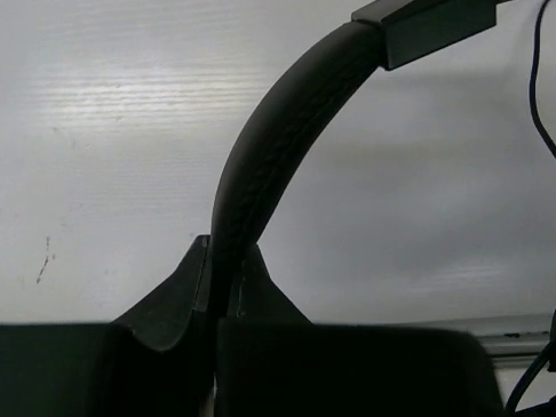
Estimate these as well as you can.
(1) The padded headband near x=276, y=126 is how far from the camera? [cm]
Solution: about 10cm
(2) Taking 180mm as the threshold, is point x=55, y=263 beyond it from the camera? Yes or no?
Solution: yes
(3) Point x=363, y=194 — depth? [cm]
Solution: about 35cm
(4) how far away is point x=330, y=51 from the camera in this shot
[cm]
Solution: about 10cm
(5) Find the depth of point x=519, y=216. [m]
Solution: about 0.36m
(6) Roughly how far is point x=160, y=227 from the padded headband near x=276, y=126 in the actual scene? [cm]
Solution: about 26cm
